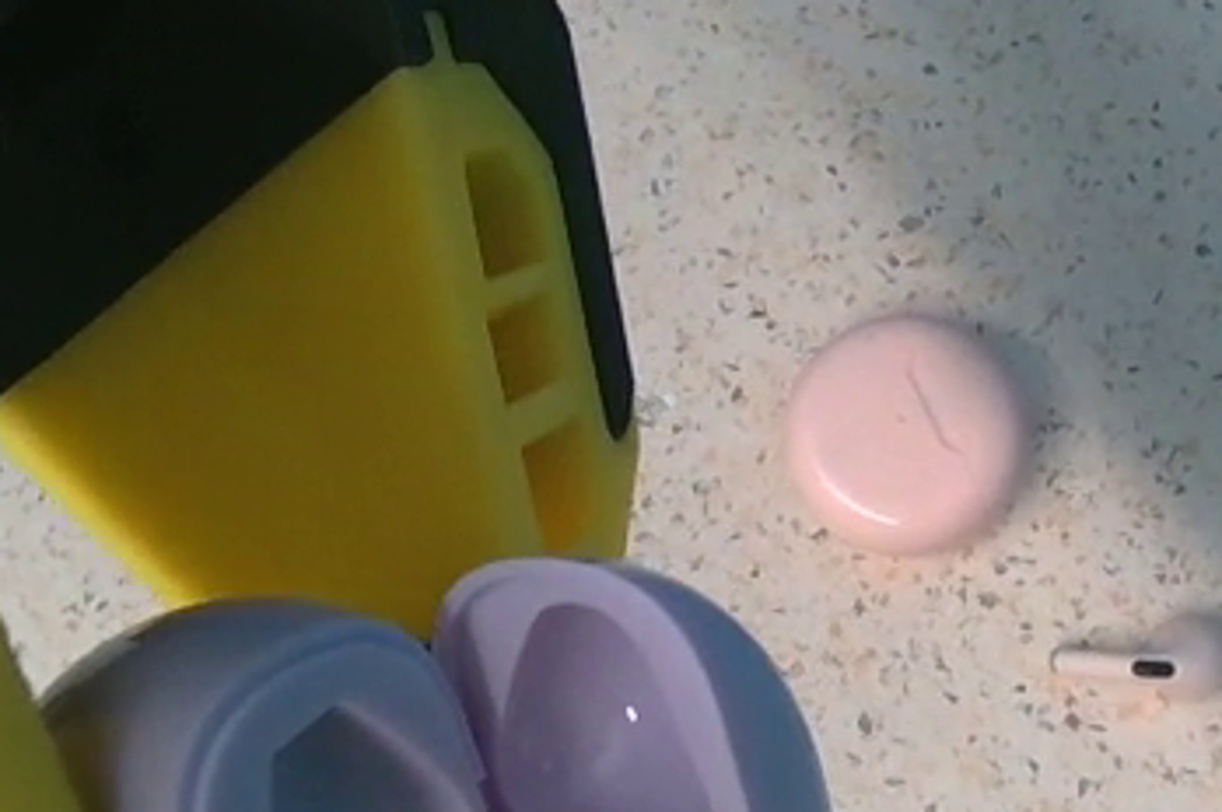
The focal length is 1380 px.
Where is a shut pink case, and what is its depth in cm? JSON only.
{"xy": [915, 432], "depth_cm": 27.0}
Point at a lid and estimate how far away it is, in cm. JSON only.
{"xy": [646, 771], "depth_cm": 8.8}
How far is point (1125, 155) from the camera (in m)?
0.303
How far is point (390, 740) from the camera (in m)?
0.086
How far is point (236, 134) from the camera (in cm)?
10.5
